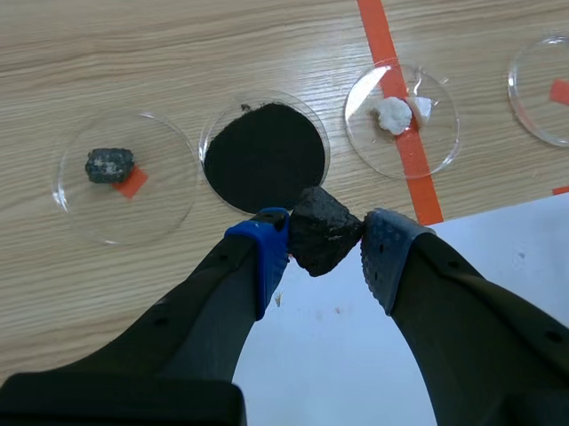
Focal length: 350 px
Tell me the distance from the viewpoint to the black iron filings at <262, 157>. In meters, please. Round it.
Answer: Approximately 0.24 meters.
Which is closer to where the photo was taken from, point <416, 67> or point <88, 289>?
Answer: Point <88, 289>.
Along the viewing direction, how far away is point <274, 150>? In meters, please. Round it.
Answer: Approximately 0.25 meters.
From the camera, how far is point <39, 321>? In meters, please. Round it.
Answer: Approximately 0.21 meters.
Let me know whether point <260, 54> is farther from the camera than 0.2 meters. True or false?
Answer: True.
I'm trying to figure out if point <342, 410> or point <404, 43> is closer to the camera. Which?
Answer: Point <342, 410>.
